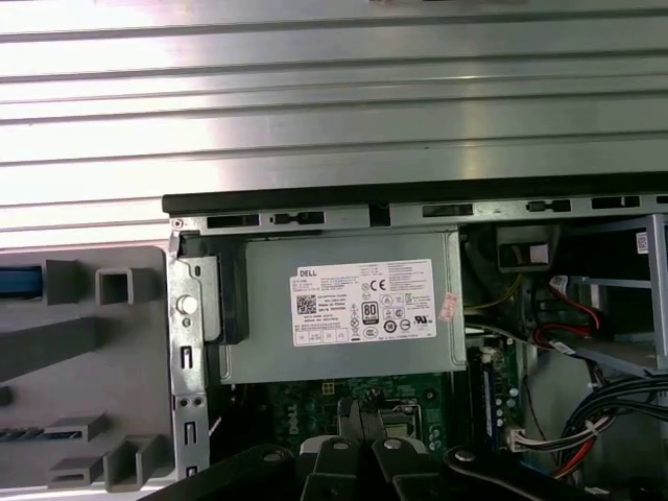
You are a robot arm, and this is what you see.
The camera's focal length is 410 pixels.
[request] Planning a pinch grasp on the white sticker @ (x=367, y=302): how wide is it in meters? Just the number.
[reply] 0.041
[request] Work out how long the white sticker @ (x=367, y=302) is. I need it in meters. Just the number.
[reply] 0.077
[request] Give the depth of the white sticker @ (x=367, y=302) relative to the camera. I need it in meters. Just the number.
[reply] 0.223
